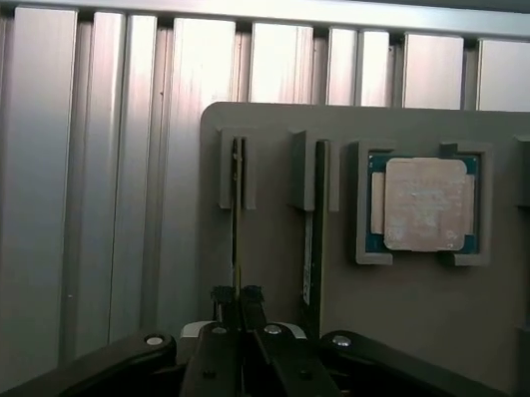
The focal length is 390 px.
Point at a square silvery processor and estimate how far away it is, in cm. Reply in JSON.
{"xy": [426, 190], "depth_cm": 18.3}
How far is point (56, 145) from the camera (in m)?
0.197
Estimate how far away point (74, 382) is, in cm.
8.0
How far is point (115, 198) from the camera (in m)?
0.198
